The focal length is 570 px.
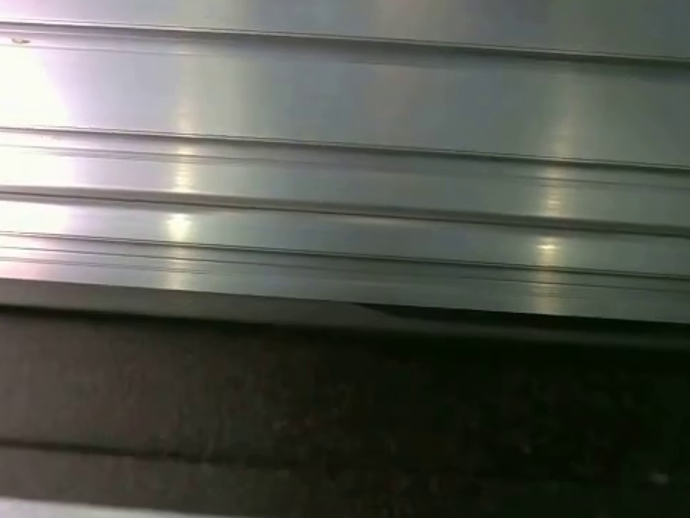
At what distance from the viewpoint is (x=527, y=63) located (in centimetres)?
21.2

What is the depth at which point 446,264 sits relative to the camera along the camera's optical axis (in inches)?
9.18

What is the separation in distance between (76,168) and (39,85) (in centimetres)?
3.3

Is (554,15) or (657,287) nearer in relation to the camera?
(554,15)

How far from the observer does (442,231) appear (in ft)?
0.744

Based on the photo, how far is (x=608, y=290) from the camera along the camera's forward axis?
236mm

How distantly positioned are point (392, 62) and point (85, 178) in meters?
0.124

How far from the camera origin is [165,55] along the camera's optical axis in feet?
0.687

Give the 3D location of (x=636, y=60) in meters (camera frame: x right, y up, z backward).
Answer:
(0.105, 0.072, -0.213)

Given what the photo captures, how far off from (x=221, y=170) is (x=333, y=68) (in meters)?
0.056

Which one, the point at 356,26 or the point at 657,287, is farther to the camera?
the point at 657,287

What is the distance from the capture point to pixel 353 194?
21.7cm

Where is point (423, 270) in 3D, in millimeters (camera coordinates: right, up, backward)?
(32, -5, -233)

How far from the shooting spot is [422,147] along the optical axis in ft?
0.698

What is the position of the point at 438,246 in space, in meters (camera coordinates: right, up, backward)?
(0.037, 0.005, -0.230)

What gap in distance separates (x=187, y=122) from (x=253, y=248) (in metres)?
0.054

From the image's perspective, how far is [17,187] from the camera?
0.698 ft

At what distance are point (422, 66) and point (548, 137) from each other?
5.3 centimetres

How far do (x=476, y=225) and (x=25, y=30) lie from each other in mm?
187

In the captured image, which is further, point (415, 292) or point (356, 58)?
point (415, 292)

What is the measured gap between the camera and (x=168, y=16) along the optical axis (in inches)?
8.25
